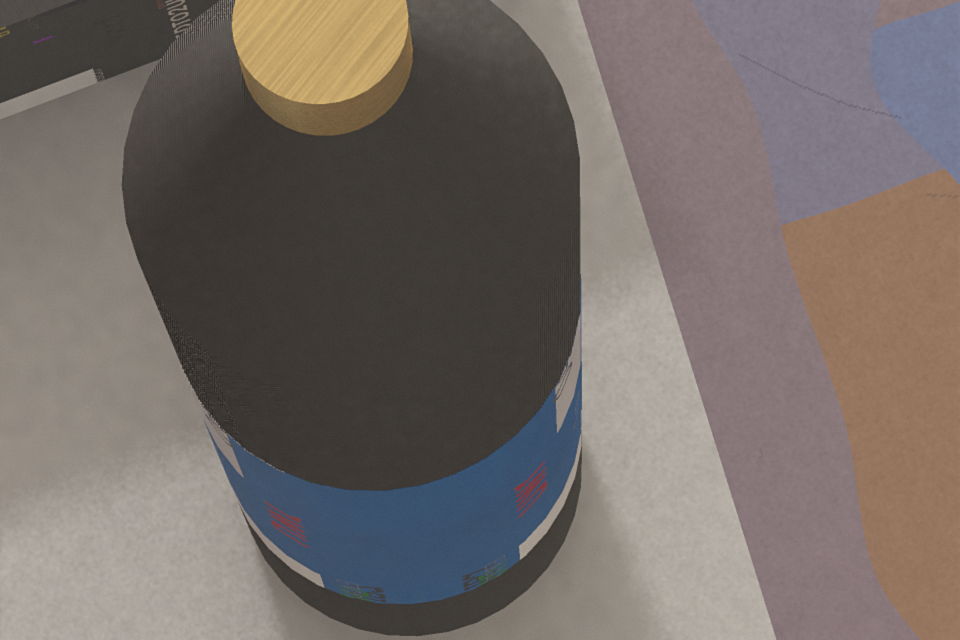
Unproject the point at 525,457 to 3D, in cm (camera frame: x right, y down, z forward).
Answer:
(1.0, 3.0, 75.0)

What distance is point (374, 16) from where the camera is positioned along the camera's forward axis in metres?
0.586

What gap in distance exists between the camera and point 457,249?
0.631 metres

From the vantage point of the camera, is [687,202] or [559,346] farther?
[687,202]

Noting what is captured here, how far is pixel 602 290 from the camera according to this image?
0.896 m

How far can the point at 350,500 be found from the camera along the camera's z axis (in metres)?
0.732

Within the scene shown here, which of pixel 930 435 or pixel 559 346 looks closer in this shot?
pixel 559 346

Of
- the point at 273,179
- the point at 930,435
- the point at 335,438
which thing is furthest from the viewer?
the point at 930,435

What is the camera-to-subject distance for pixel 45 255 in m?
0.903

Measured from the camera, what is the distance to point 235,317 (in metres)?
0.642

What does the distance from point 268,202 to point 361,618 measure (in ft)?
0.846

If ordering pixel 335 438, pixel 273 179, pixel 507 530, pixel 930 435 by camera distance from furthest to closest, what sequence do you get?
pixel 930 435, pixel 507 530, pixel 335 438, pixel 273 179

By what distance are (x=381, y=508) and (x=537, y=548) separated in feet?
0.367

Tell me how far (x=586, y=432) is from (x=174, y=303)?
250 mm

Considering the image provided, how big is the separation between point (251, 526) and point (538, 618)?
8.1 cm

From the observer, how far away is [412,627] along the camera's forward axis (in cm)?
86.1

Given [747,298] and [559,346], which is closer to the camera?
[559,346]

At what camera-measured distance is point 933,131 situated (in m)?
0.906

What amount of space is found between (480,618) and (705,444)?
7.3cm

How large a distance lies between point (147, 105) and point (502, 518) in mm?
166

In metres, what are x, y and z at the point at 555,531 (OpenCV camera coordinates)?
(0.019, 0.052, 0.851)

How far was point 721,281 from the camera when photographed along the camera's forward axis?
89.6cm

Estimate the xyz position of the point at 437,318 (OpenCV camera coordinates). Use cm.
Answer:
(-0.8, 0.0, 63.9)
